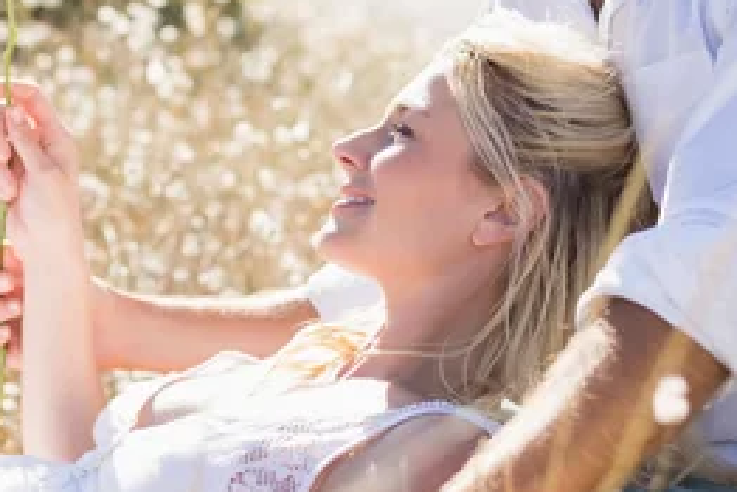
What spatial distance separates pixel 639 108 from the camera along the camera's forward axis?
2.66 meters

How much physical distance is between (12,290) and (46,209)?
0.18 meters

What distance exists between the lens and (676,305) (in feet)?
6.80

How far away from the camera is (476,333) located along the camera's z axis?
2600 mm

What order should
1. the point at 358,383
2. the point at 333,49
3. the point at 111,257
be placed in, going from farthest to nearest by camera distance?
the point at 333,49, the point at 111,257, the point at 358,383

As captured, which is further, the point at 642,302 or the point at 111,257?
the point at 111,257

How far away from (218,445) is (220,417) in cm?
7

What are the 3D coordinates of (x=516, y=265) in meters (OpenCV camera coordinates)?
(0.21, 0.03, 2.56)

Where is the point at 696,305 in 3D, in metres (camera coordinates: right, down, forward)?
(0.37, 0.07, 2.07)

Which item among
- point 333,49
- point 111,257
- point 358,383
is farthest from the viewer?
point 333,49

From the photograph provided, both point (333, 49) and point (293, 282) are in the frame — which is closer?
point (293, 282)

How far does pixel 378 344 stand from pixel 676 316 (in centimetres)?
66

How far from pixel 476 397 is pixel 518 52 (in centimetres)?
50

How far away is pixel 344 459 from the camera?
2.30 m

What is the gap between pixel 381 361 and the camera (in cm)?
261

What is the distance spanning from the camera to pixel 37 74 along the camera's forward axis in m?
5.57

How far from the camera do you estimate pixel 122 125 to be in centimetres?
499

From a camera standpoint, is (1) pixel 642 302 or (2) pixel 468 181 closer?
(1) pixel 642 302

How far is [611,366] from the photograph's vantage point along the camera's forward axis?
2.06 meters

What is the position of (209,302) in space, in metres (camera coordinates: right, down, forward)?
(-0.29, 0.10, 3.16)

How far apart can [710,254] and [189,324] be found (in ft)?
4.10

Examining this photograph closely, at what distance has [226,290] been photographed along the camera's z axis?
14.0ft

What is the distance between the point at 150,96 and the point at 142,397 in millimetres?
2599
